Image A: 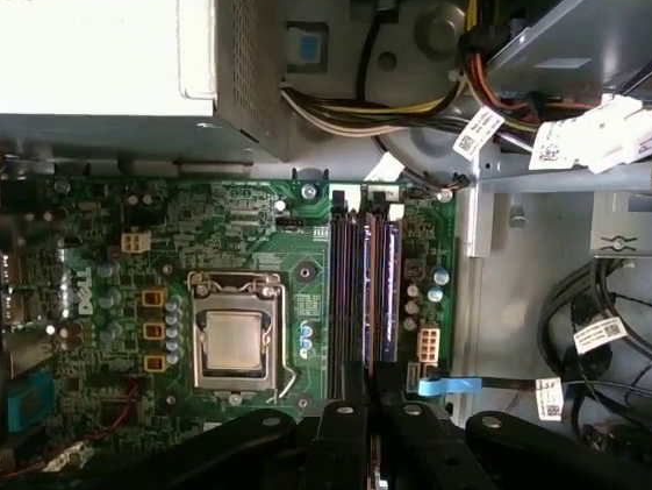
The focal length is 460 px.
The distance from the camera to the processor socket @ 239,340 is 25 cm.
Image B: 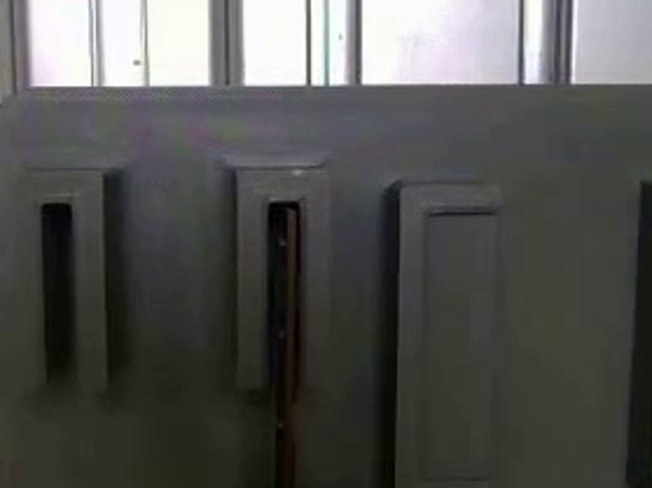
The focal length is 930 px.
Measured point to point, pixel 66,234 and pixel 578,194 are 9 cm apart.
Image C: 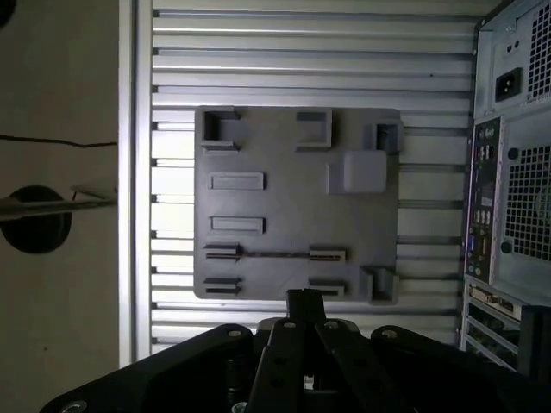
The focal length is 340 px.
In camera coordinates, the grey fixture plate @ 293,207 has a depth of 36 cm.
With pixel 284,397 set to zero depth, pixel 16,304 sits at 112 cm.
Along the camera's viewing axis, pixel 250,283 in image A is 25 cm out.
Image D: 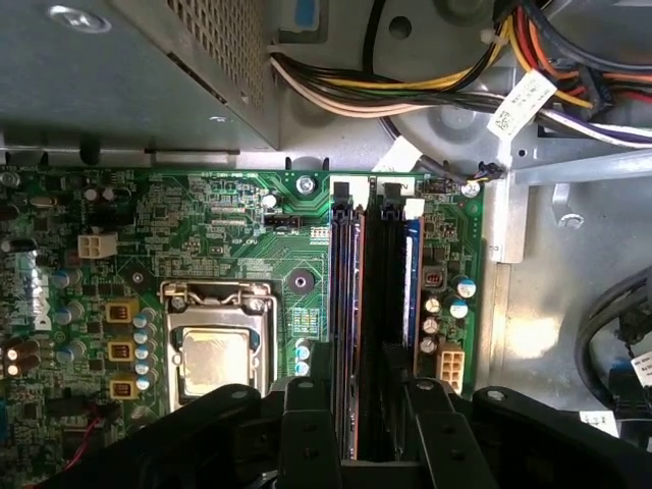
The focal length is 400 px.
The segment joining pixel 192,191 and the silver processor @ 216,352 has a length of 7 cm.
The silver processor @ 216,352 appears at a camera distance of 18 cm.
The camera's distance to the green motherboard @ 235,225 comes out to 18 cm.
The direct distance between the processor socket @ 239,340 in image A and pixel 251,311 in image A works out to 2 cm.
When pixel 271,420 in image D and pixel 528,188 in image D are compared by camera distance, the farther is pixel 528,188 in image D.
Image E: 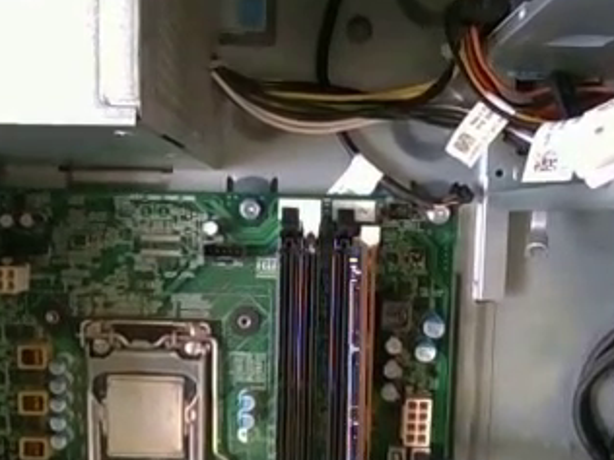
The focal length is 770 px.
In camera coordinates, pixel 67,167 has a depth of 30 cm.
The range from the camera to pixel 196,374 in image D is 18 cm.
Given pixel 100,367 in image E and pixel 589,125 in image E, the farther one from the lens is pixel 100,367 in image E.
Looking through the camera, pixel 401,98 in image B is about 17 cm away.
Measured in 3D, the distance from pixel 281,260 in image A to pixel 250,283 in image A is 2 cm.
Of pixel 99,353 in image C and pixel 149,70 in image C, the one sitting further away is pixel 99,353 in image C.
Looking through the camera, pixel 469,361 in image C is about 9 cm away.
